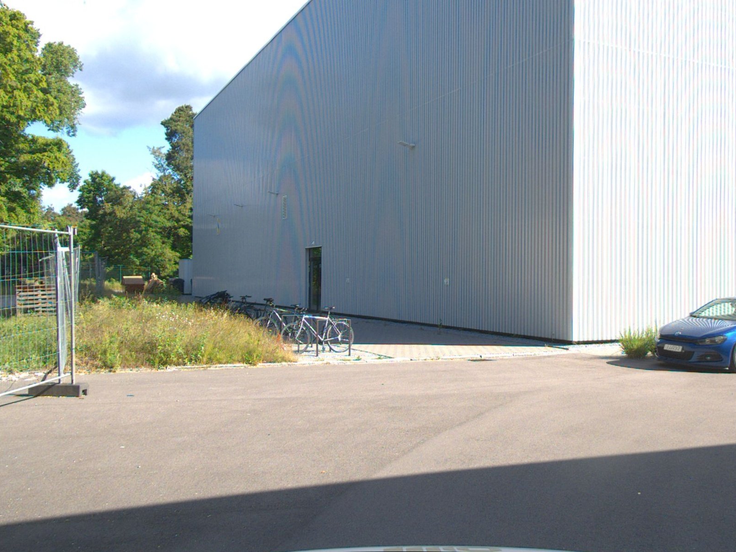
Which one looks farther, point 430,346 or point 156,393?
point 430,346

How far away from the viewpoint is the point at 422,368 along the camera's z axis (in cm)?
1353

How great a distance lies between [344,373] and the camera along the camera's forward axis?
41.3 ft

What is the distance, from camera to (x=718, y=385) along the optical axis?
38.5 feet

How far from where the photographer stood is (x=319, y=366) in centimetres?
1388

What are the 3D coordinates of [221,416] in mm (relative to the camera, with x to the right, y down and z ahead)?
(-1601, 1467, 8210)

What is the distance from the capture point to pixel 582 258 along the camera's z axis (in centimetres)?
1809

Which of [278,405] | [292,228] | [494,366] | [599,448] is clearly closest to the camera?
[599,448]

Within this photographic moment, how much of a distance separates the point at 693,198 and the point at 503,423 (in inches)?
561

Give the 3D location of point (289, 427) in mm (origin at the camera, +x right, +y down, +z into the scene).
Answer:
(-801, 1477, 7683)

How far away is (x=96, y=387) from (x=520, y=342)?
11.3 m

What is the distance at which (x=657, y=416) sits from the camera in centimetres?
869

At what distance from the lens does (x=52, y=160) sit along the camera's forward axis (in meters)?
47.0

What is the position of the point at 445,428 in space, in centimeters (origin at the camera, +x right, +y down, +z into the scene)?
(80, 150, 769)

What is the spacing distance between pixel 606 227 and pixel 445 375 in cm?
822

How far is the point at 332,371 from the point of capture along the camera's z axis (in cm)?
1293

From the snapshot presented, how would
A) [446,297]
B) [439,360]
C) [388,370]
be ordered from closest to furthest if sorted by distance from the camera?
1. [388,370]
2. [439,360]
3. [446,297]

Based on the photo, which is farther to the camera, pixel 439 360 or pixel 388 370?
pixel 439 360

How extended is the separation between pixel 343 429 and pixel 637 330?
13287 mm

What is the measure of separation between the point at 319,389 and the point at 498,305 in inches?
454

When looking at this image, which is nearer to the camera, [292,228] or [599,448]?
[599,448]

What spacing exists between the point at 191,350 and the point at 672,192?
13003 millimetres

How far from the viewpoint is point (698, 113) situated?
64.6 feet
